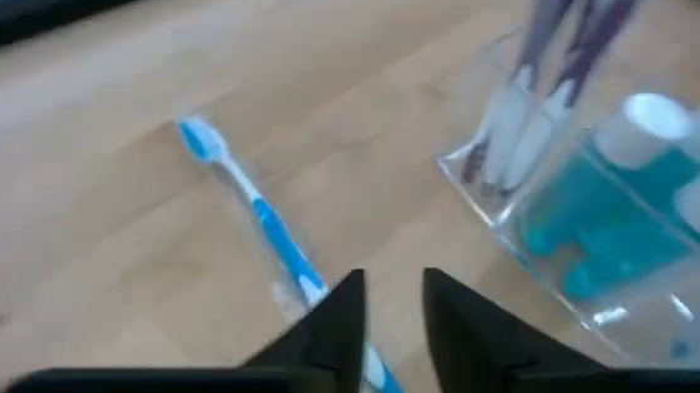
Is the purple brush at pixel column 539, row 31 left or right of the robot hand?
Right, I think.
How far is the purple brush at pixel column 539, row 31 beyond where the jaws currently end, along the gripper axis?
Something like 110 mm.
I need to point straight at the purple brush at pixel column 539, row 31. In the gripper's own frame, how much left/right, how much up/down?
Go 77 mm right and 71 mm up.
